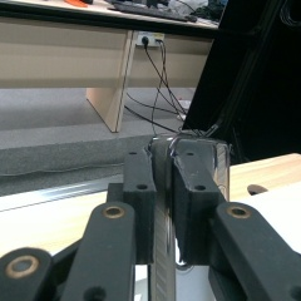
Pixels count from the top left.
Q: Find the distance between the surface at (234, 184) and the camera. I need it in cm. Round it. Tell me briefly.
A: The camera depth at the surface at (234, 184) is 54 cm.
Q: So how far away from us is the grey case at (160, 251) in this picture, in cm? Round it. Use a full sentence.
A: The camera is separated from the grey case at (160, 251) by 9 cm.
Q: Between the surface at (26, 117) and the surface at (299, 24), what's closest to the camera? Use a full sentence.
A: In the comparison between the surface at (26, 117) and the surface at (299, 24), the closer to the camera is the surface at (299, 24).
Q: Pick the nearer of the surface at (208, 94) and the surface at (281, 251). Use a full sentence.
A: Looking at the surface at (208, 94) and the surface at (281, 251), what sits nearer the lens is the surface at (281, 251).
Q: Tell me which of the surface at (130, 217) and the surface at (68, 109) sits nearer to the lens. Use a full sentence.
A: When the surface at (130, 217) and the surface at (68, 109) are compared by distance to the camera, the closer is the surface at (130, 217).
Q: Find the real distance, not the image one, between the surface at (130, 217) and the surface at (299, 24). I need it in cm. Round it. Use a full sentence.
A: The vector from the surface at (130, 217) to the surface at (299, 24) has a length of 139 cm.
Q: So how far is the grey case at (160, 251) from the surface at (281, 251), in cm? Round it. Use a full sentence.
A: The real-world distance between the grey case at (160, 251) and the surface at (281, 251) is approximately 4 cm.
